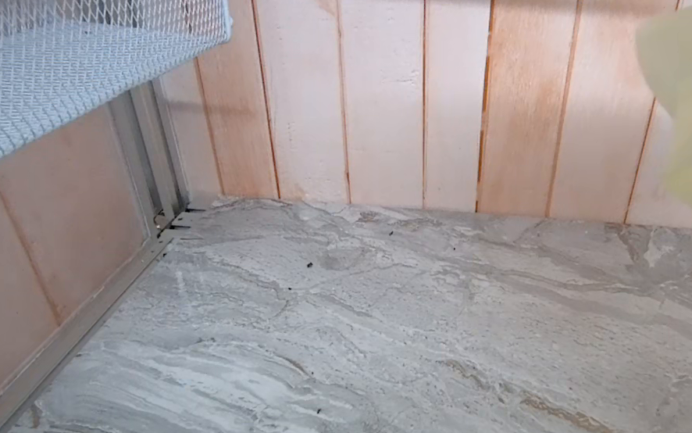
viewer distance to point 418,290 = 35.2cm
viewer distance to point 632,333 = 29.4cm
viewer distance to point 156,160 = 48.5cm
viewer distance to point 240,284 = 37.8cm
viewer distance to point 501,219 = 41.8cm
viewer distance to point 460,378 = 28.0cm
